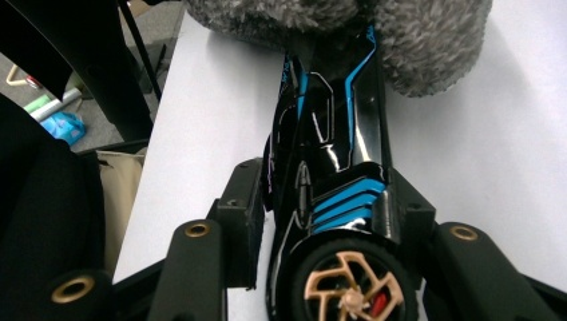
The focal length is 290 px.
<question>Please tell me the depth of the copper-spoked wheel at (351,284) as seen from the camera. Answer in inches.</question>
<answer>1.9</answer>
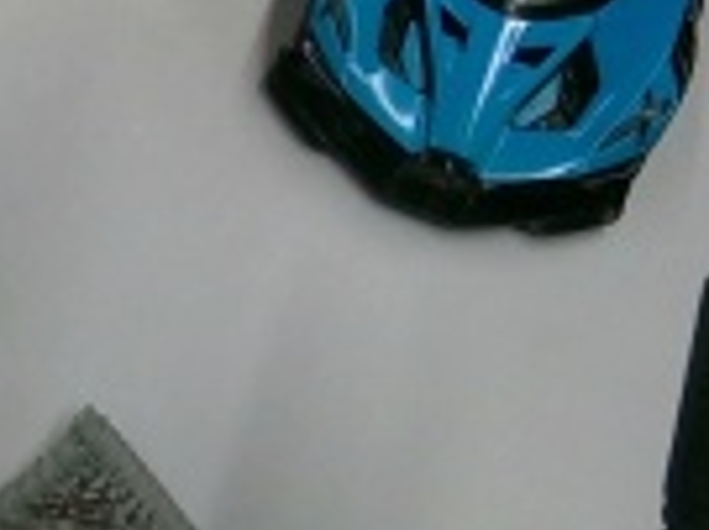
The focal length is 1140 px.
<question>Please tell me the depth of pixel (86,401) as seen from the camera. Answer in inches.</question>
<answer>7.1</answer>
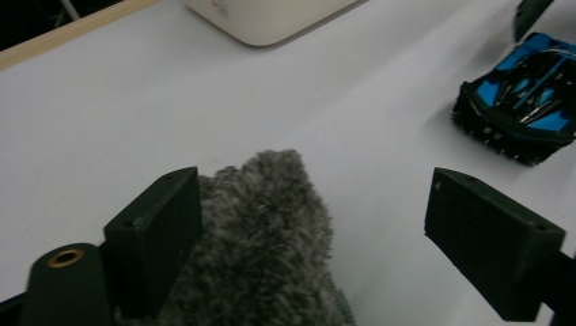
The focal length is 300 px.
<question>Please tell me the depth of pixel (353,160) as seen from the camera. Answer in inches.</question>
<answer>8.0</answer>
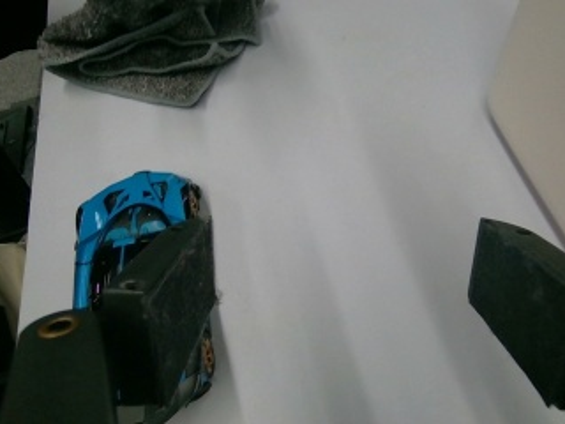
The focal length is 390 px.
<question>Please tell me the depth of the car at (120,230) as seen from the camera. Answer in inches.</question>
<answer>8.6</answer>
